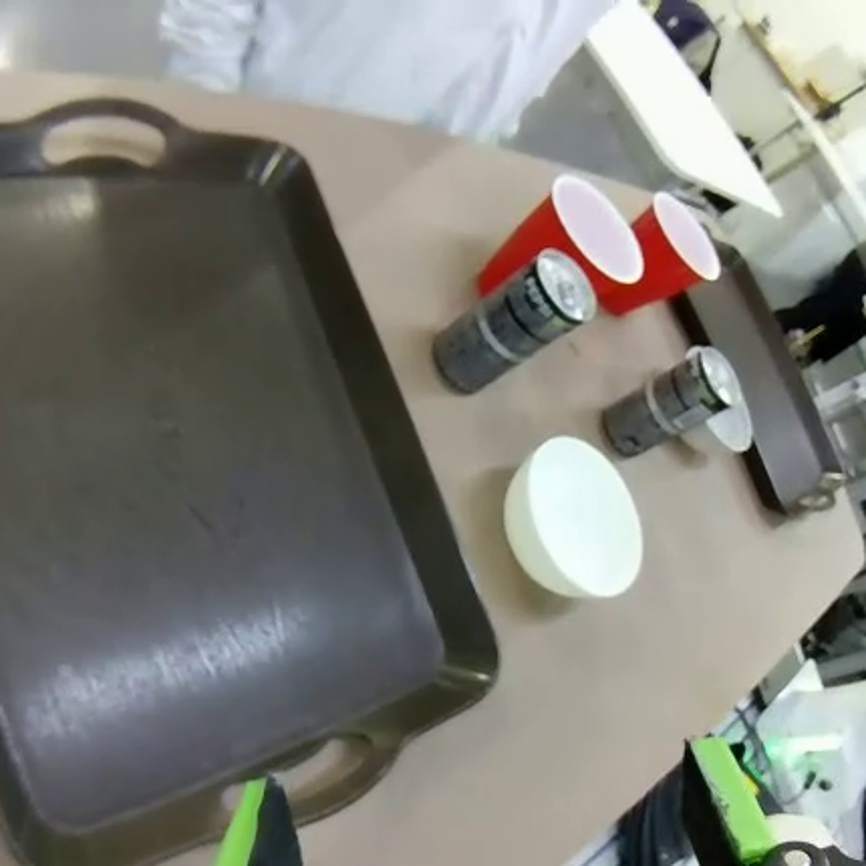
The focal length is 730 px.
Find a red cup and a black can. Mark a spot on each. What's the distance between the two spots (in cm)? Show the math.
Red cup: pixel (679, 250), depth ≈ 63.0 cm
Black can: pixel (544, 303), depth ≈ 43.8 cm
Offset across the image ≈ 18.8 cm
Depth offset = 63.0 − 43.8 = 19.2 cm
Total distance = √(offset across the image² + depth offset²) = √(18.8² + 19.2²) = 26.9 cm
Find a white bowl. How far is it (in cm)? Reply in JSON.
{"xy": [570, 512], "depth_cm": 47.3}
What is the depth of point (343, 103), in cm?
59.2
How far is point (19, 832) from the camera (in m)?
0.233
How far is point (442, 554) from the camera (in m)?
0.428
